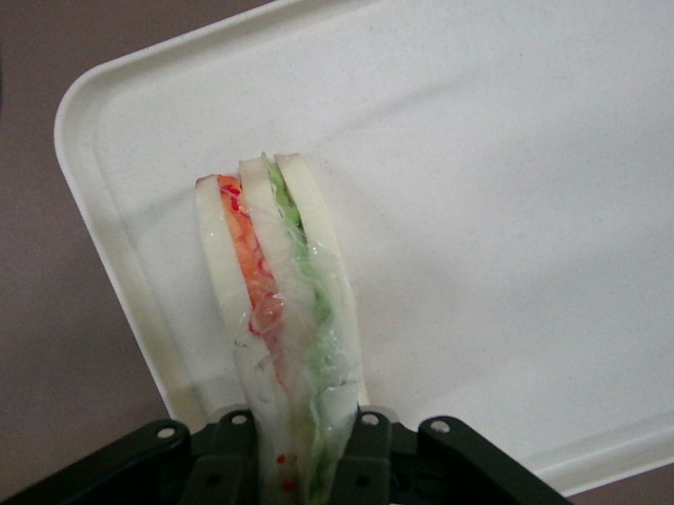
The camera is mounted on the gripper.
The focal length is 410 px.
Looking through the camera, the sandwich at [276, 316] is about 122 millimeters away.
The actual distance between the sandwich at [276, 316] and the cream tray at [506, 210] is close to 131 millimeters.
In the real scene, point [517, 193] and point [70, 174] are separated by 207 millimeters, point to point.
